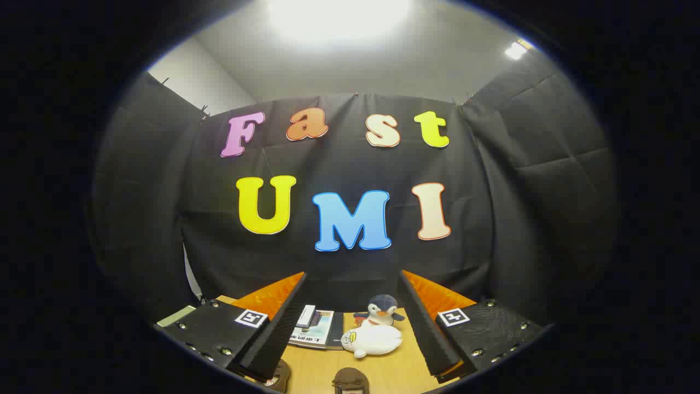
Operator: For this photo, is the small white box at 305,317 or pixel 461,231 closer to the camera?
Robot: The small white box at 305,317.
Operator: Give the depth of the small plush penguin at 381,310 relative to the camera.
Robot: About 47.6 centimetres.
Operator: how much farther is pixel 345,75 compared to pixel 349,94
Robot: About 90.2 centimetres.
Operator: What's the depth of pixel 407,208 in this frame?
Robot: About 82.3 centimetres.
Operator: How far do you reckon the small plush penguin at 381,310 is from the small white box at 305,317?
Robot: About 29.0 centimetres.
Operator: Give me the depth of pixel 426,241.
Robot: About 79.0 centimetres.
